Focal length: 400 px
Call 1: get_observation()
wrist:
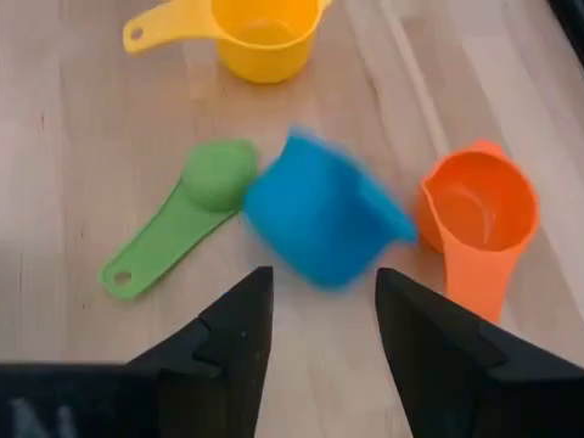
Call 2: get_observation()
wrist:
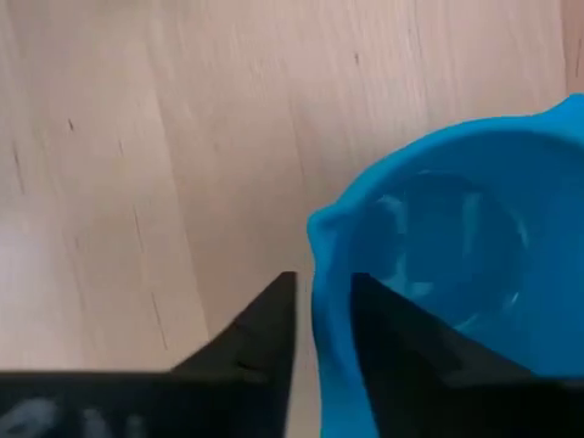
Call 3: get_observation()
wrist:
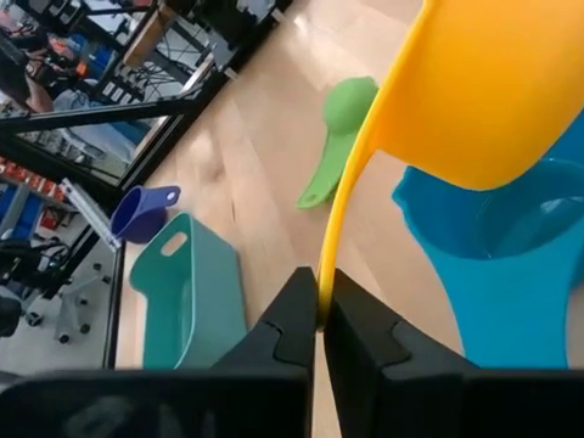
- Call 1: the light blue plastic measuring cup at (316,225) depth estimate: 21cm
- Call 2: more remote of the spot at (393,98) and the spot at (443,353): The spot at (393,98)
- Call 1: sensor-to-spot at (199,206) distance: 26cm
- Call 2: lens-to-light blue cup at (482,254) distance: 13cm
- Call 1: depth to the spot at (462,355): 6cm
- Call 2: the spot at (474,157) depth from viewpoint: 10cm
